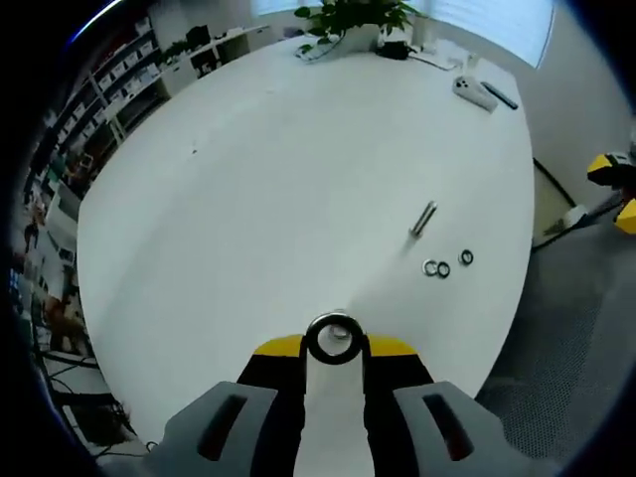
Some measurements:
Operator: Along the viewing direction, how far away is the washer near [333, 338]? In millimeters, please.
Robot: About 196 mm from the camera.
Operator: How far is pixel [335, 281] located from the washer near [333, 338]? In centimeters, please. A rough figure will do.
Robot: Roughly 6 cm in a straight line.
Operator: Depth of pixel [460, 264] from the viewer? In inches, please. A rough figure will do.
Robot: That's 9 in.
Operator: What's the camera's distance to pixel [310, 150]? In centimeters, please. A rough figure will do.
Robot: 30 cm from the camera.
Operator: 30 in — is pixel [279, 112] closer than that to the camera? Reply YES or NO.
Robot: YES
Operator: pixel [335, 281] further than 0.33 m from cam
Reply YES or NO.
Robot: NO
